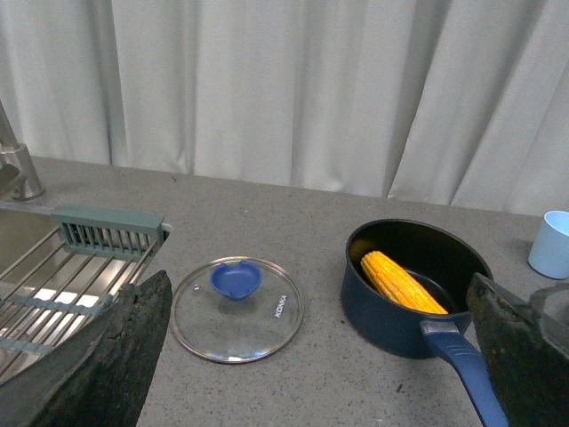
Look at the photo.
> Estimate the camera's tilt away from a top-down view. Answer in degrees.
57°
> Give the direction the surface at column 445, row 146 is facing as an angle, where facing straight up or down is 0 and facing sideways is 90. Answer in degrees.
87°
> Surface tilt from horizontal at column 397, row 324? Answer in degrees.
85°
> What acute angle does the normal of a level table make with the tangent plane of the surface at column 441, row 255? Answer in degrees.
2°
